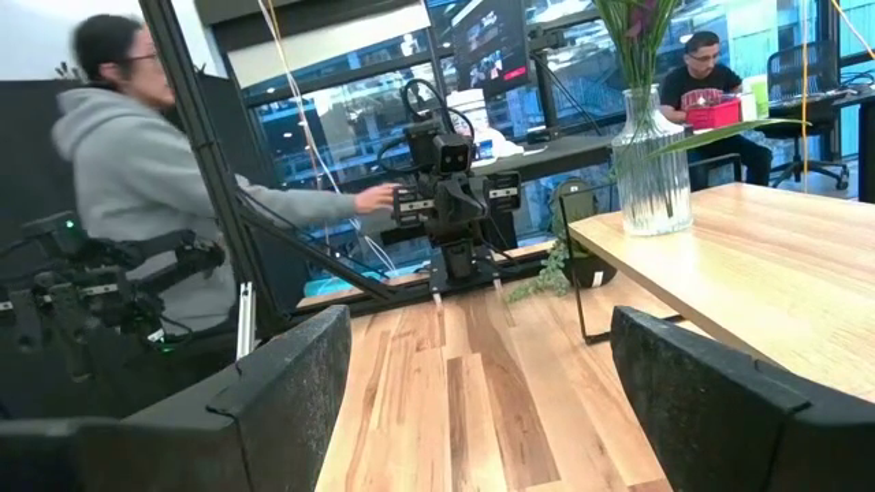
In 3D, how far are the fingertips from the vase at x=651, y=176?
32.5cm.
